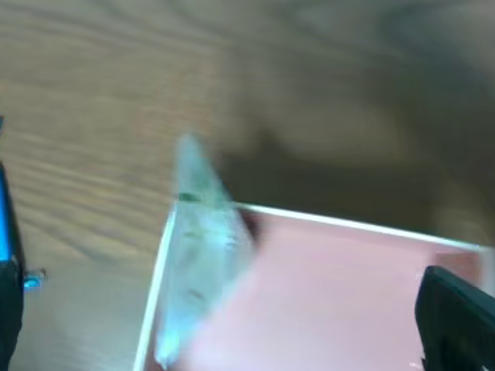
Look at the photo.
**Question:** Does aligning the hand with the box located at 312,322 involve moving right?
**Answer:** Yes

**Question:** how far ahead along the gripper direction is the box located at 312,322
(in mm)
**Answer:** 169

